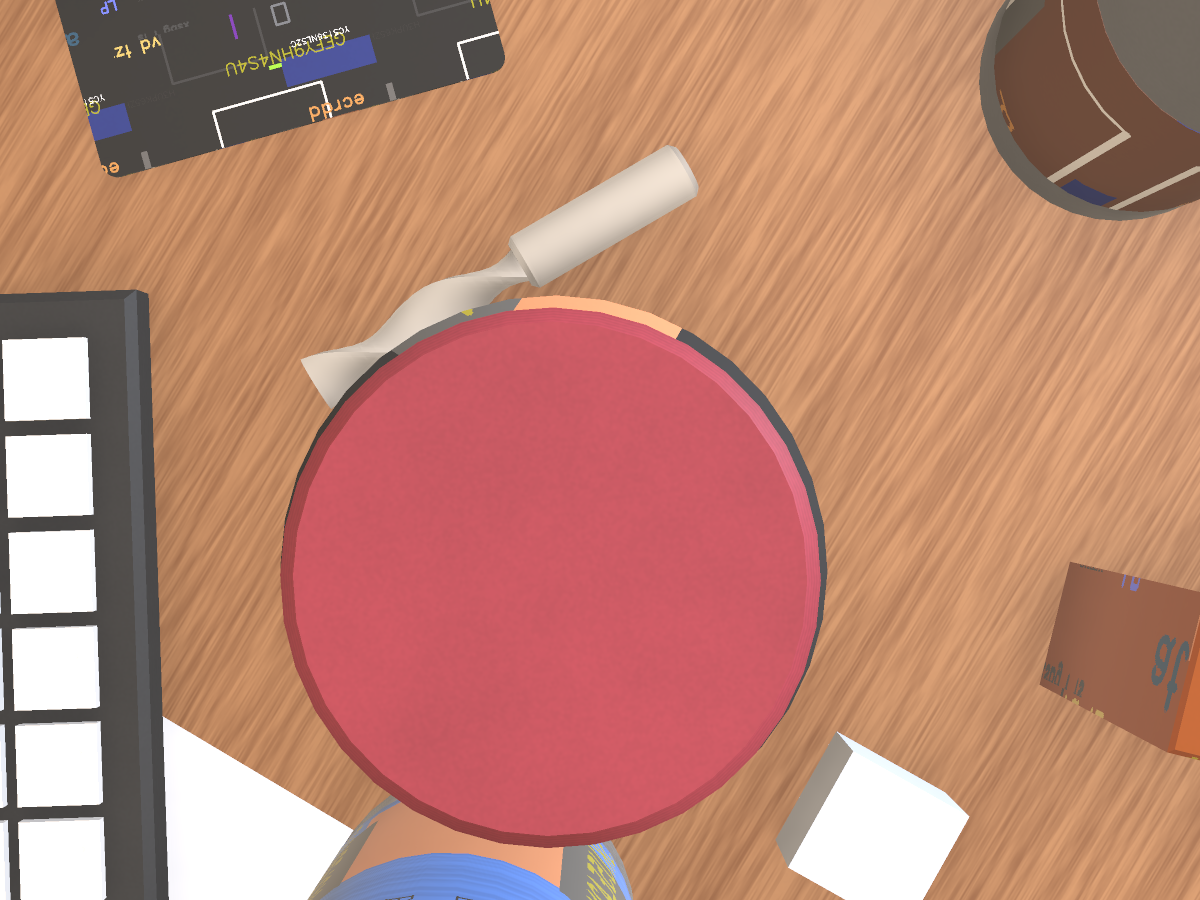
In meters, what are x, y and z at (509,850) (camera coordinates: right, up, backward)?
(-0.015, -0.067, -0.309)

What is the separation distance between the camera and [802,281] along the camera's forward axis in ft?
1.253

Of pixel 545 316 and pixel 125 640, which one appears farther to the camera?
pixel 125 640

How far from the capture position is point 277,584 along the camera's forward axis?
382 millimetres

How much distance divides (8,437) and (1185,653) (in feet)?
0.734

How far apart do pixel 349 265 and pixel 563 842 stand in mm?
172

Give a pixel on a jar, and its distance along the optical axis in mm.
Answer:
(552, 571), 241 mm

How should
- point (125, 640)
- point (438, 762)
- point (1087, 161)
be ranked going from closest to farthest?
point (438, 762)
point (1087, 161)
point (125, 640)

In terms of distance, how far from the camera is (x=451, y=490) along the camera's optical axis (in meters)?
0.241

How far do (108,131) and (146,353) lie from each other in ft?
0.154

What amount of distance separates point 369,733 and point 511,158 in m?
0.171

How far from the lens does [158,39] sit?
0.381 m

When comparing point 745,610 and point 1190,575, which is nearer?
point 745,610

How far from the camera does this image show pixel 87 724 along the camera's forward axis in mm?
365

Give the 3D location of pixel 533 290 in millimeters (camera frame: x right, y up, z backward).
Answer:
(-14, 33, -382)

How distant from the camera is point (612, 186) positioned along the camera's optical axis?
371 millimetres

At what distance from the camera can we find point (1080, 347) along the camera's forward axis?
1.253 ft

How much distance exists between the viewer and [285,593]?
0.796 feet
